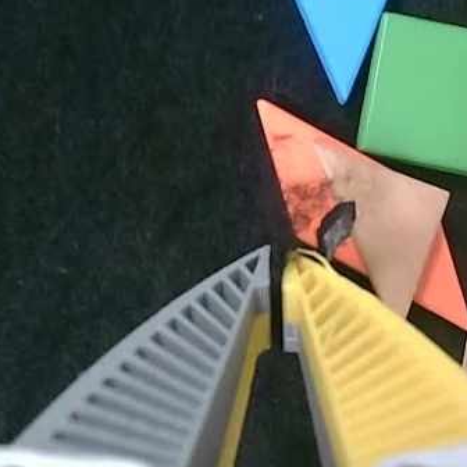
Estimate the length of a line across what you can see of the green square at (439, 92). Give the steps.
Physical span ≈ 3.5 cm
Endpoints: (426, 165), (453, 25)
Span in pixels = sqrt((453 - 426)^2 + (165 - 25)^2) = 143 px
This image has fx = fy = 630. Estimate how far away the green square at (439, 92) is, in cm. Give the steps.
Depth = focal length * physical span / span in pixels = 630 * 3.5 / 143 = 15.4 cm
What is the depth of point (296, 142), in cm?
14.6
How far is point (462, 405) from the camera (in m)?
0.09
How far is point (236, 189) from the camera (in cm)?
15.4
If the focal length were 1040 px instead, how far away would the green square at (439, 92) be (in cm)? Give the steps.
Depth = focal length * physical span / span in pixels = 1040 * 3.5 / 143 = 25.5 cm
